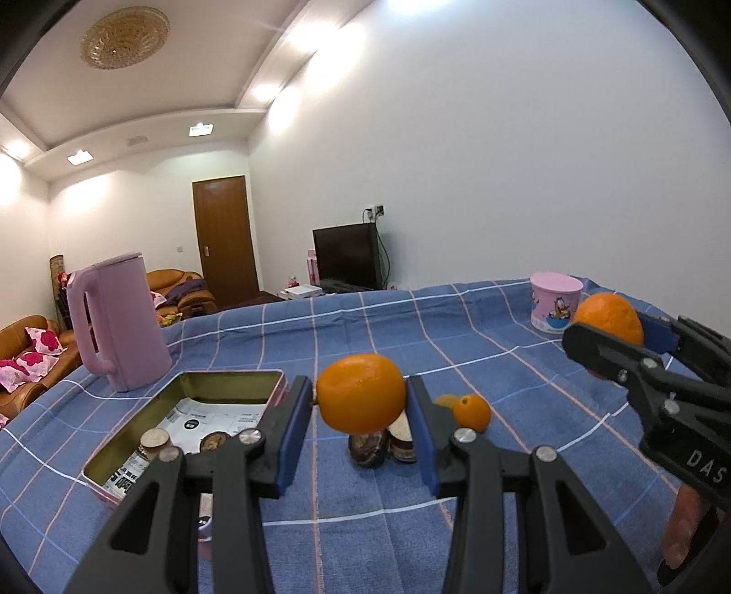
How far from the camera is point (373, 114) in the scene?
1.52 m

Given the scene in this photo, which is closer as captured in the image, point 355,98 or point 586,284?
point 586,284

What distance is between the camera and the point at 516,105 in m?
0.81

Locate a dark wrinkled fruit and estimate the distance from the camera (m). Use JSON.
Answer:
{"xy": [367, 449], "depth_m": 0.199}

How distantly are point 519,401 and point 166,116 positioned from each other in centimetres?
403.2

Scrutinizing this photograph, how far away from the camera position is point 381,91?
4.563 ft

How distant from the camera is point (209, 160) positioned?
3.47 m

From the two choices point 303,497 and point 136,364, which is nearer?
point 303,497

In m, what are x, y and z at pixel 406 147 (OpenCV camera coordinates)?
(0.284, -0.960, 1.411)

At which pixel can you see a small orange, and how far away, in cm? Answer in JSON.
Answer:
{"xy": [472, 411], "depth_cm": 21.3}

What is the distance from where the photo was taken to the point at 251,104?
2674mm

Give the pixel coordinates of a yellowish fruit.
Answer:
[446, 400]

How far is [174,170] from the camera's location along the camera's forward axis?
3173 millimetres

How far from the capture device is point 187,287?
304.0 cm

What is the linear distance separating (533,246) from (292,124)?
2.66m

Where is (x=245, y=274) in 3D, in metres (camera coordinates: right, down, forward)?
(-1.807, -0.614, 4.224)

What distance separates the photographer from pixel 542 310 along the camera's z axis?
39.5cm

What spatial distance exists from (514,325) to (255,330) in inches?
17.87

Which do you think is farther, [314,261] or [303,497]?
[314,261]

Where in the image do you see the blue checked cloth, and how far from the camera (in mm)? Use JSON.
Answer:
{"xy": [456, 330], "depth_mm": 450}

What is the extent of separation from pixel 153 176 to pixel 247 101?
1835 millimetres
